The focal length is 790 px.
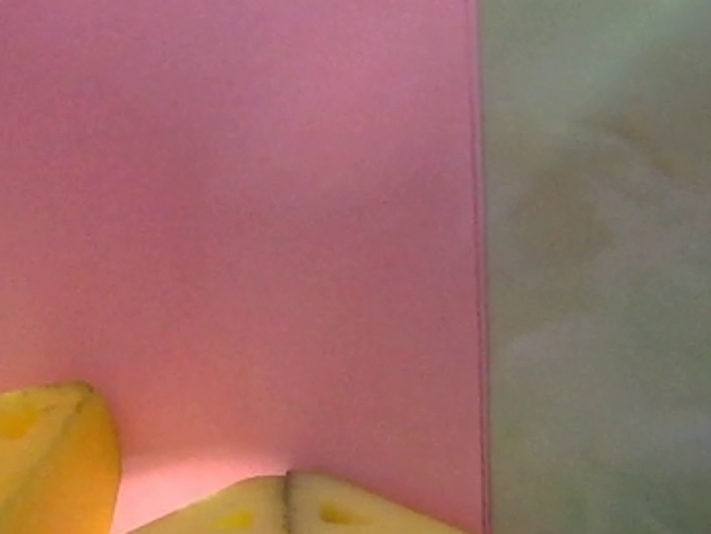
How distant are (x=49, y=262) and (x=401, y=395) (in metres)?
0.051

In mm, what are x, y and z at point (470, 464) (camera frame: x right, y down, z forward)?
(11, 19, 80)

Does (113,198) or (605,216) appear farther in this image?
(113,198)

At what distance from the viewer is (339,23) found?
0.071m

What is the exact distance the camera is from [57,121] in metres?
0.092

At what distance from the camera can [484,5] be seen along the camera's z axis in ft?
0.208

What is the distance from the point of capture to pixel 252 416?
93mm

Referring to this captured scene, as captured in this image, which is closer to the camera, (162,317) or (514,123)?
(514,123)

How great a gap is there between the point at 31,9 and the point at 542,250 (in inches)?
2.57

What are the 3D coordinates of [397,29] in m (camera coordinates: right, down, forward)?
(0.004, -0.021, 0.068)

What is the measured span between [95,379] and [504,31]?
0.070m

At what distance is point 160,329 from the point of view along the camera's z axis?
9.5 centimetres

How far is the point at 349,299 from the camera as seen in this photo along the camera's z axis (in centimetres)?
8.1

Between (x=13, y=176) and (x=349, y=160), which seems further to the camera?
(x=13, y=176)

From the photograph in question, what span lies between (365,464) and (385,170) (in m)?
0.033

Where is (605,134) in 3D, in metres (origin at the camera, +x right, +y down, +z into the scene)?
(0.019, -0.010, 0.062)

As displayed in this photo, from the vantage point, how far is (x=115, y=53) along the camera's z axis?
0.085 m

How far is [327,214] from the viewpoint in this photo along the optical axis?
7.9cm

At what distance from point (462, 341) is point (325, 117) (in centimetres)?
2.5

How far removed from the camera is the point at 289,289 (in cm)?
8.4
